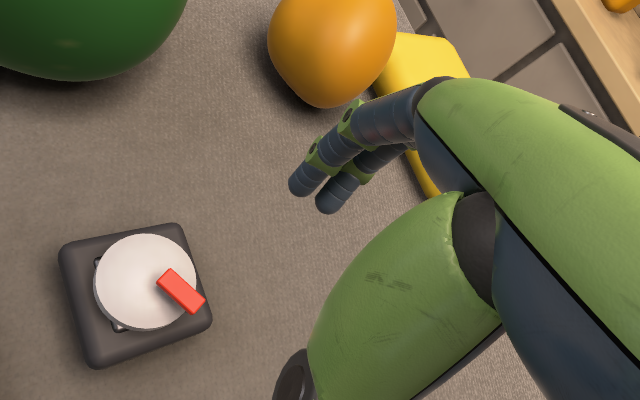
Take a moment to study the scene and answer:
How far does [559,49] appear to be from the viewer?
4.660 feet

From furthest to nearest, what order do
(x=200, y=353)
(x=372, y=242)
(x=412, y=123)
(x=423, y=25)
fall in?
(x=423, y=25) → (x=200, y=353) → (x=412, y=123) → (x=372, y=242)

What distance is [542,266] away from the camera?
6.4 cm

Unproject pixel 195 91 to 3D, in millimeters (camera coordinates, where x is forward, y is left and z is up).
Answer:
(629, 171, 149)

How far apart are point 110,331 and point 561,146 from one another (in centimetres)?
41.8

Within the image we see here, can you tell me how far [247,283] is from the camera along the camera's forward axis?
55.0cm

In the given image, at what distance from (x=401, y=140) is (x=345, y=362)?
82 mm

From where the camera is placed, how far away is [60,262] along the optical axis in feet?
1.367

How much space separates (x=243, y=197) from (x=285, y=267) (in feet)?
0.349

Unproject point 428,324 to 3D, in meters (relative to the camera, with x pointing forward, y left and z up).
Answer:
(0.080, -0.019, -0.022)

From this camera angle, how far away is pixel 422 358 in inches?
3.28

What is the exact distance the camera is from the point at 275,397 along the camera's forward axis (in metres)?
0.111

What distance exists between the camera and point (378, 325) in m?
0.085

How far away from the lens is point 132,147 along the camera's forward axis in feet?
1.775

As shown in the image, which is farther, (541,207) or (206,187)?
(206,187)

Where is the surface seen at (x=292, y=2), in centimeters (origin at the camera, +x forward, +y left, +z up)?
(64.5, 3.9, 27.8)

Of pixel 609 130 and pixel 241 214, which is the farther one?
pixel 241 214

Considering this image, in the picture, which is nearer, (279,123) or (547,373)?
(547,373)

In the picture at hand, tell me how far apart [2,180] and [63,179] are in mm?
53

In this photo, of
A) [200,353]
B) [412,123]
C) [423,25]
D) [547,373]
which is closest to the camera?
[547,373]

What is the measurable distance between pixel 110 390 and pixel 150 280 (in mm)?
113

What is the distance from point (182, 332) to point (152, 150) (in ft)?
0.753

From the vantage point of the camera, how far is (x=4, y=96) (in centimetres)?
48.4
